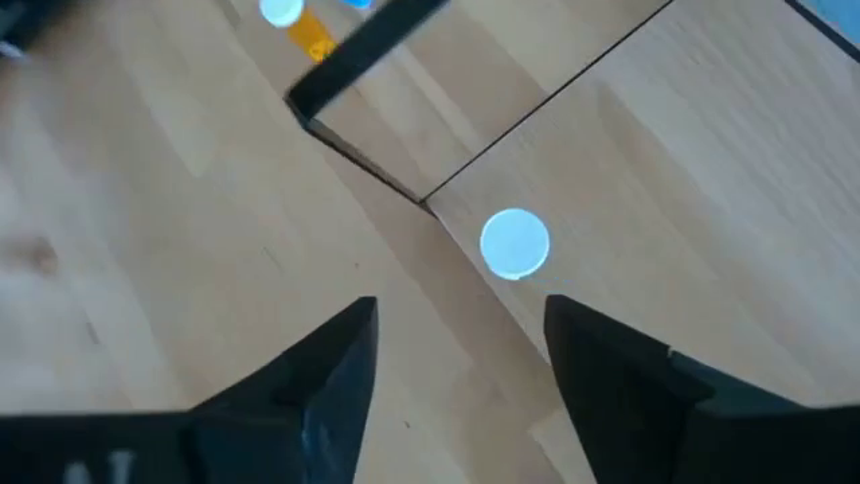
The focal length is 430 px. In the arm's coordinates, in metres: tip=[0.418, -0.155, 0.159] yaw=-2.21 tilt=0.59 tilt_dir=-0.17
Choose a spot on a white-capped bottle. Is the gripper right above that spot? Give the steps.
White-capped bottle: pixel (515, 244)
Spot straight below the gripper: (511, 315)
Offset right in the image ≈ 0.007 m
Offset up in the image ≈ 0.025 m
Image right, in the arm's axes = (cos(yaw), sin(yaw)) = (cos(-2.21), sin(-2.21)) = (-0.597, -0.803)
Image up, in the arm's axes = (-sin(yaw), cos(yaw)) = (0.803, -0.597)
Move = offset right × image right + offset up × image up = 0.007 × (-0.597, -0.803) + 0.025 × (0.803, -0.597) = (0.016, -0.021) m
Goal = tip + move = (0.418, -0.155) + (0.016, -0.021) = (0.434, -0.176) m
Length of the move = √(0.016² + (-0.021)²) = 0.026 m
Lined up (within 0.02 m)? 0.026 ≥ 0.02, so no
